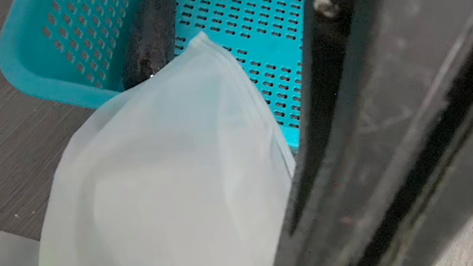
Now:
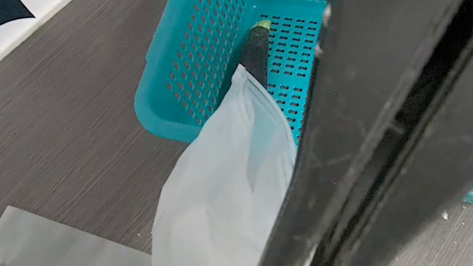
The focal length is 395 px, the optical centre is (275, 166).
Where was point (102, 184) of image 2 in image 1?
out of view
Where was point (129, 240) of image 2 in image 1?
[3, 224]
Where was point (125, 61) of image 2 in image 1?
out of view
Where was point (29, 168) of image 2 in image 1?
out of view
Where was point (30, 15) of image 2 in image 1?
out of view
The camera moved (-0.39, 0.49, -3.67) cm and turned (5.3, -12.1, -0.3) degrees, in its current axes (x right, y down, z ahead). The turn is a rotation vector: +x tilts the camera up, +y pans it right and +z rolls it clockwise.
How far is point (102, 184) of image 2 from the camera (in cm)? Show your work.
Match in image 1: out of view, so can't triangulate
Estimated depth ≈ 41.3 cm
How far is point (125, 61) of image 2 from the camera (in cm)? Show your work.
Match in image 1: out of view, so can't triangulate
Estimated depth ≈ 47.2 cm
